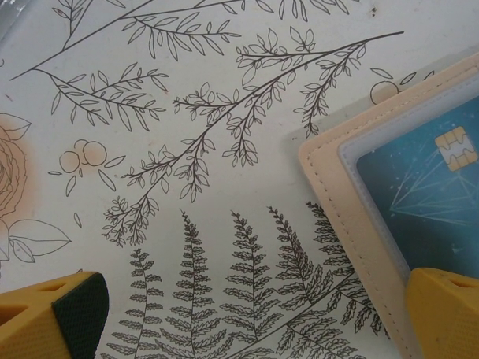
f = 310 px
sideways move to the thin credit card @ (x=433, y=181) (millimetres)	54 to the right
TCP aim correction toward the tan card holder @ (x=328, y=175) (millimetres)	23 to the right, 27 up
gripper-frame vertical shift to the thin credit card @ (x=433, y=181) (millimetres)	28 up
fingertips to the thin credit card @ (x=433, y=181) along approach axis (millimetres)	15
tool tip to the tan card holder @ (x=328, y=175) along axis (millimetres)	20
